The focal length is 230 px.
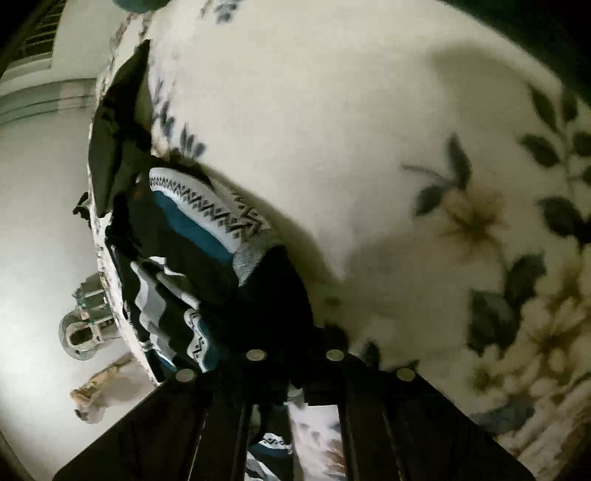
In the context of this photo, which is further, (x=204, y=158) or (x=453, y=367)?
(x=204, y=158)

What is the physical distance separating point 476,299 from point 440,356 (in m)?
0.039

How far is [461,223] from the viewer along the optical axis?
0.079m

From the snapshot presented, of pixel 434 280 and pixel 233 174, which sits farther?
pixel 233 174

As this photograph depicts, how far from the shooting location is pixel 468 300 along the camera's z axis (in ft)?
0.274

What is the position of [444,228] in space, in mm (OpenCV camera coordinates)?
(65, -9, 84)

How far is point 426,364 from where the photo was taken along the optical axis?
0.333 ft

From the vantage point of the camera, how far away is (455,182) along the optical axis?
0.076 meters

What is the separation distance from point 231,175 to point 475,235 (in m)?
0.148

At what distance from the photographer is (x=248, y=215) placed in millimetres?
132

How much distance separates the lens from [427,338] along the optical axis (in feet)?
0.324

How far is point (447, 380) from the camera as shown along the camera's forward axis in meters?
0.094

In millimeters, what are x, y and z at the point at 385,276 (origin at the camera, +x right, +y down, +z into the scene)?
(44, 14, 106)

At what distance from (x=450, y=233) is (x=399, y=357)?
7.5 centimetres

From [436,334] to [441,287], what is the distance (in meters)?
0.027

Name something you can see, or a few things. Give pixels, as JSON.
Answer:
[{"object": "dark folded garment", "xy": [118, 126]}]

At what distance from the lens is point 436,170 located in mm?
79
